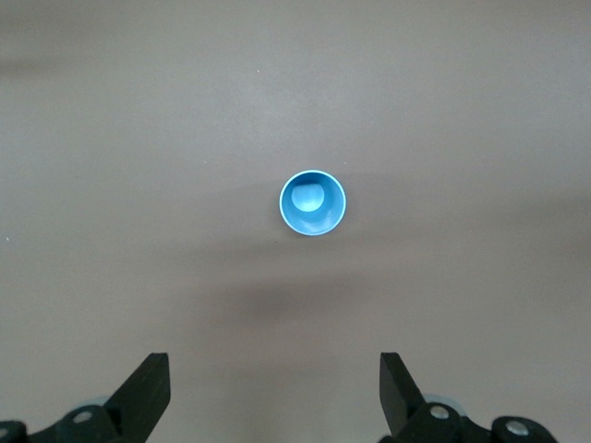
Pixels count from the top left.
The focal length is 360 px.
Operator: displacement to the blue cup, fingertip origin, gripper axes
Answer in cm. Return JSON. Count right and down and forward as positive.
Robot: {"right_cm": 3.0, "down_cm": -6.7, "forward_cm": 35.8}
